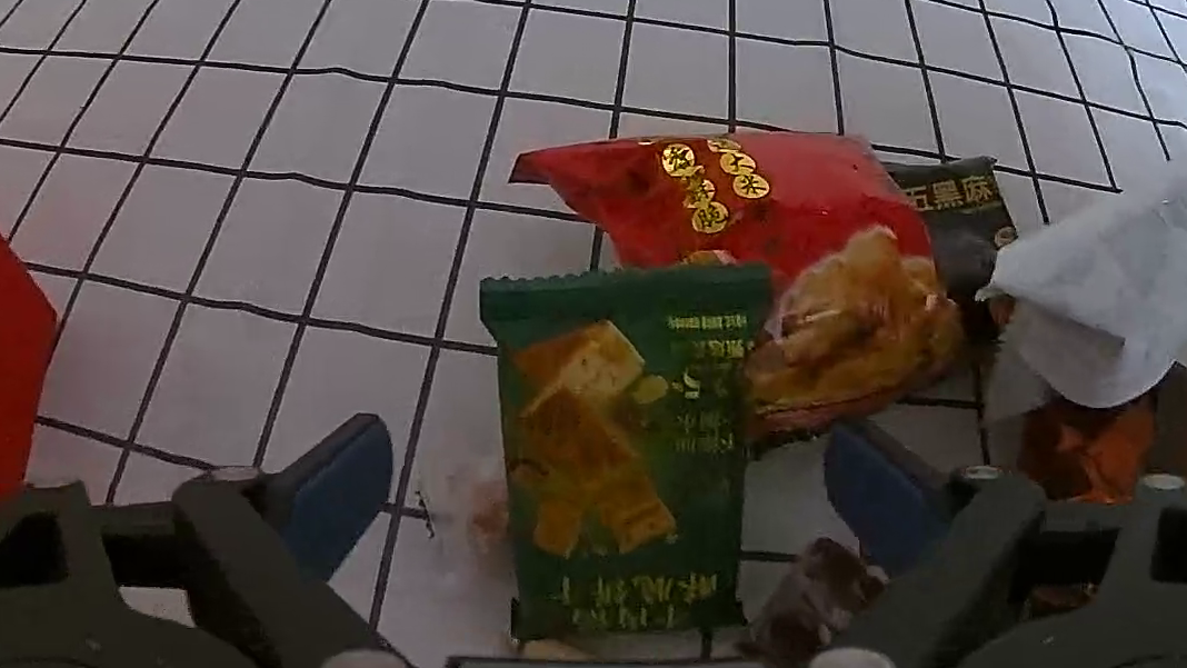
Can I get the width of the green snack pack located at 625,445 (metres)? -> 0.046
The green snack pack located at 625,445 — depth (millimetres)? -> 152
